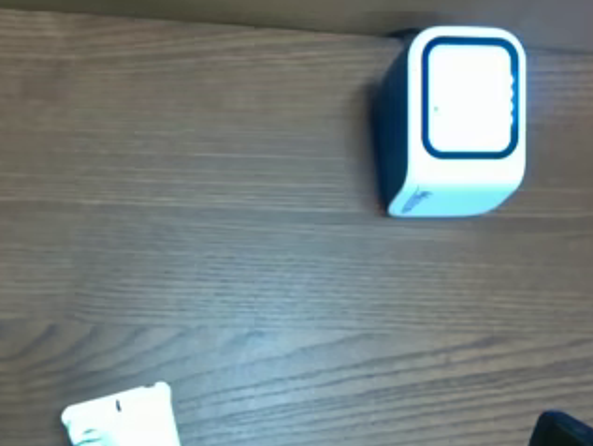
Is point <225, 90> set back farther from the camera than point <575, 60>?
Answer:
no
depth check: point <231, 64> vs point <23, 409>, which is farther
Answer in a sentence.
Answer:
Depth comparison of point <231, 64> and point <23, 409>: the farther is point <231, 64>.
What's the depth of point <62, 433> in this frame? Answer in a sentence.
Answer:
In this image, the depth of point <62, 433> is roughly 15.0 inches.
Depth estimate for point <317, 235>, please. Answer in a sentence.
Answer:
The z-distance from the camera to point <317, 235> is 18.6 inches.
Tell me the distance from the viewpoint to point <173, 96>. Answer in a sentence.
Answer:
From the viewpoint of this photo, point <173, 96> is 18.8 inches away.
